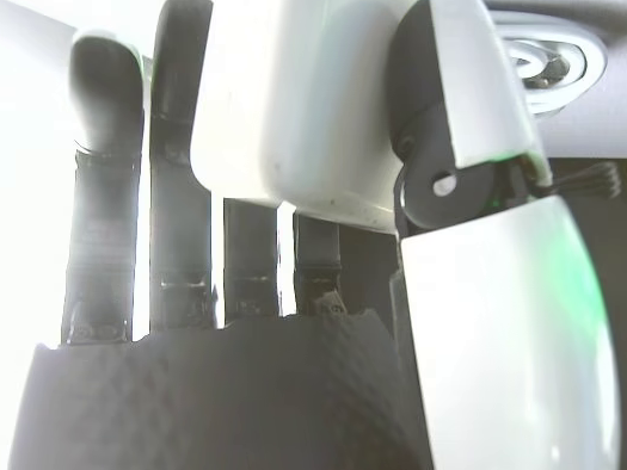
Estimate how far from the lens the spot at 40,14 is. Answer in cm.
31 centimeters.
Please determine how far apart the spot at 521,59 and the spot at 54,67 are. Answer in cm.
35 centimeters.
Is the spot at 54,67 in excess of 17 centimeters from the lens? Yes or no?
Yes.
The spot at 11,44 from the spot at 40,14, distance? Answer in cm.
3 centimeters.
